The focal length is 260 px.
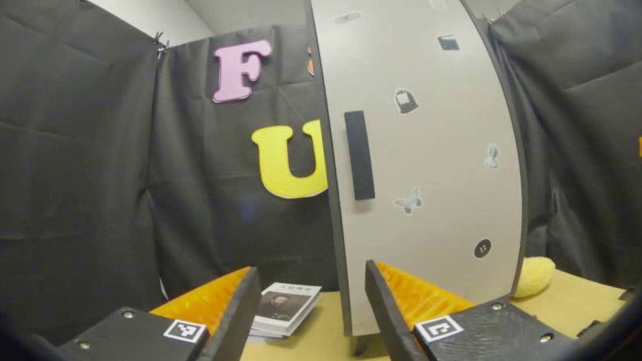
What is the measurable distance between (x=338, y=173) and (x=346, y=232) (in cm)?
12.2

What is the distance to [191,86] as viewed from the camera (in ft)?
3.399

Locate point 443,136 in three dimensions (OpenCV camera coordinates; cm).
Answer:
(22.5, -8.4, 41.7)

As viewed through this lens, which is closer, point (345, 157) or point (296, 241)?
point (345, 157)

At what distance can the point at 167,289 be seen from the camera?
1.017 meters

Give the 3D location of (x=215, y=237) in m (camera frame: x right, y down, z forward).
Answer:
(-0.464, 0.304, 1.041)

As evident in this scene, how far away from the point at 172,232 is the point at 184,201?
0.188 meters

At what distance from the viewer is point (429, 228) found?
428 millimetres

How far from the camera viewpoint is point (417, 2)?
0.412 m

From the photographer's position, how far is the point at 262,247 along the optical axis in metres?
1.031

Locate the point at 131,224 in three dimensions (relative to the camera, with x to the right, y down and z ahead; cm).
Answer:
(-79.8, 25.3, 85.0)

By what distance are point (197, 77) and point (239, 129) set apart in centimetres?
40.7

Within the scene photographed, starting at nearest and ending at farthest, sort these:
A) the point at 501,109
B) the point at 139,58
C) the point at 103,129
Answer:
the point at 501,109, the point at 103,129, the point at 139,58

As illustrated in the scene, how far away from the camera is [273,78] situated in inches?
41.36

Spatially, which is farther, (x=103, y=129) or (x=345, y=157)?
(x=103, y=129)

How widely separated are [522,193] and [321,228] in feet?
2.504

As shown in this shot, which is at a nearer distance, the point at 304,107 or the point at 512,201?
the point at 512,201

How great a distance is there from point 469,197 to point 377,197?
0.590 ft

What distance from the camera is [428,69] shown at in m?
0.414

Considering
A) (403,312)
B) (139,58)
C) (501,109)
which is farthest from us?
(139,58)

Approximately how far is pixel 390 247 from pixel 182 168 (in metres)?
0.949

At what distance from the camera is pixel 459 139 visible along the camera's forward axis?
16.33 inches

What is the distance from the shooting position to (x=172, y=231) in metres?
1.015
